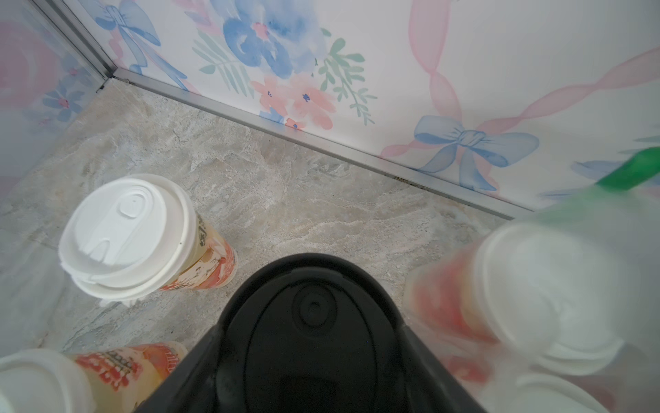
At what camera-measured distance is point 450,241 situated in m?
0.344

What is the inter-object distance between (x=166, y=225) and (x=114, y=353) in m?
0.125

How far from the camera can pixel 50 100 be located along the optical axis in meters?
0.434

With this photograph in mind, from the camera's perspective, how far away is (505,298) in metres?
0.148

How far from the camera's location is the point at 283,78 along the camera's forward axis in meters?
0.347

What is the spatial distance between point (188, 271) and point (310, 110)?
0.289 meters

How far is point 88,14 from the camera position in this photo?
393 mm

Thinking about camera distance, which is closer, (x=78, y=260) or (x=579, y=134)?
(x=78, y=260)

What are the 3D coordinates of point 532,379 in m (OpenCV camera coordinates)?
(0.126, 0.093, 0.134)

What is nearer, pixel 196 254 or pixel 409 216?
pixel 196 254

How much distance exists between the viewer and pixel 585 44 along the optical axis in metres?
0.197

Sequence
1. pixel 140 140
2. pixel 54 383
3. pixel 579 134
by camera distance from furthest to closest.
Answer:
pixel 140 140, pixel 579 134, pixel 54 383

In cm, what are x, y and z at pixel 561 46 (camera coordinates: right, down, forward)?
(21.8, -13.2, 20.4)

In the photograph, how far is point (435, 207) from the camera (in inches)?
14.24

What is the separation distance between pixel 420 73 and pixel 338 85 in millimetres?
106

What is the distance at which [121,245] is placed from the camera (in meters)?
0.158

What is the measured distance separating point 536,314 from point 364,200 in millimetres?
244

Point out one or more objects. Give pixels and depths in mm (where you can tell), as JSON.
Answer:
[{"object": "green straw", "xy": [628, 172]}, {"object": "cream-printed white-lidded cup", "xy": [132, 236], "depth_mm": 160}]
